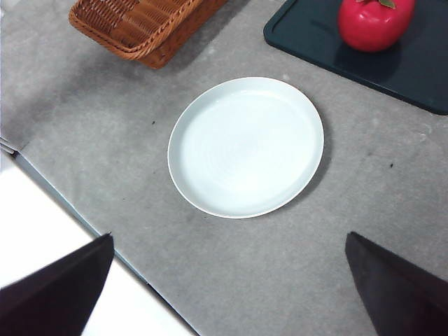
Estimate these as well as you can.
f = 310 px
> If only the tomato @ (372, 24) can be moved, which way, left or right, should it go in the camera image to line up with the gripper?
left
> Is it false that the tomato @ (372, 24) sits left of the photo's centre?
yes
